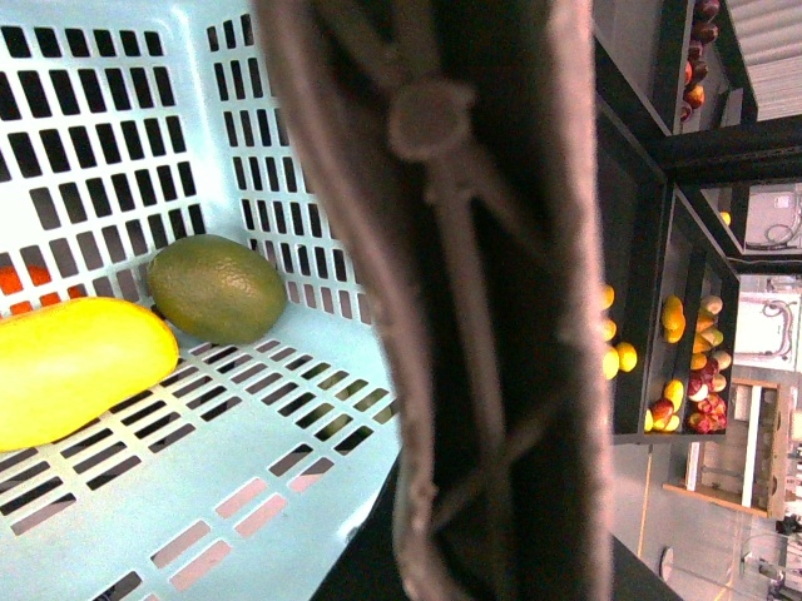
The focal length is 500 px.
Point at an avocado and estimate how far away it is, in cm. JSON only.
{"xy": [216, 288], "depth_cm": 27.8}
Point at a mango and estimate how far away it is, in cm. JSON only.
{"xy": [75, 371], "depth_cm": 22.8}
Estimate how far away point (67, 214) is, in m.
0.254
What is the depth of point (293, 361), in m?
0.307
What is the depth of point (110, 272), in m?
0.274
